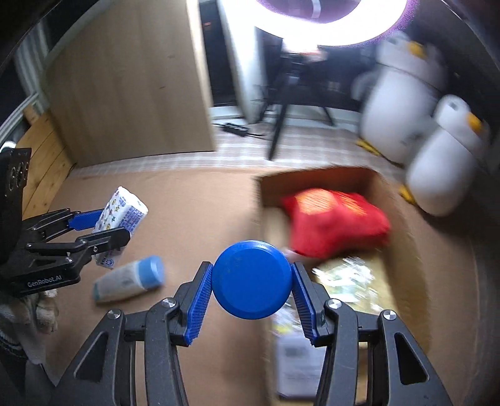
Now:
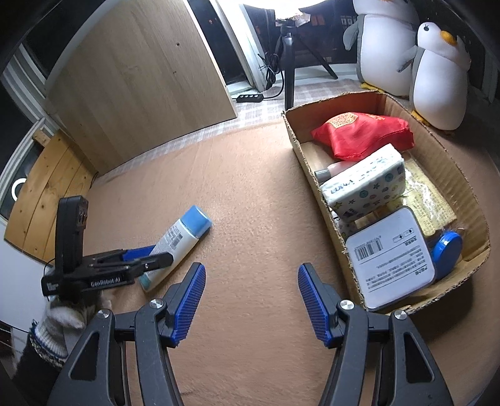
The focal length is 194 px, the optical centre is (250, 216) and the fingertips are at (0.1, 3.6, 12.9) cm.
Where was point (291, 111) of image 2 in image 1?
[265, 177]
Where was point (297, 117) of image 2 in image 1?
[270, 183]
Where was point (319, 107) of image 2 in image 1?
[298, 177]
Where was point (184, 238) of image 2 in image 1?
[134, 284]
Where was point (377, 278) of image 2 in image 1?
[294, 374]
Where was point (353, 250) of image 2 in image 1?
[282, 347]
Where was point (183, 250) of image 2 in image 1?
[133, 290]
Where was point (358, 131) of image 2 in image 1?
[328, 224]
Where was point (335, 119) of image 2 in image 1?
[308, 199]
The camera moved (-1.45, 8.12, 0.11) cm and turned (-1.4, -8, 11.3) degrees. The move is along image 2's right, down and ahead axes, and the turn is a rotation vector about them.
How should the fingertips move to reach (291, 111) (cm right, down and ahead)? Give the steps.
Same point in image 1: (265, 177)
Lens distortion: too large to triangulate
Estimated depth ≈ 22.6 cm
Right of the camera ≈ 5.4 cm
Down from the camera ≈ -14.1 cm
From the fingertips = (right, down, depth) - fingertips = (5.4, -14.1, 22.6) - (0.1, 3.6, 12.9) = (5.3, -17.7, 9.7) cm
Between the fingers? no
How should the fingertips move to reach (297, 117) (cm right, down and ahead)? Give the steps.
Same point in image 1: (270, 183)
Lens distortion: too large to triangulate
Estimated depth ≈ 23.4 cm
Right of the camera ≈ 6.4 cm
Down from the camera ≈ -13.6 cm
From the fingertips = (right, down, depth) - fingertips = (6.4, -13.6, 23.4) - (0.1, 3.6, 12.9) = (6.3, -17.2, 10.5) cm
Between the fingers? no
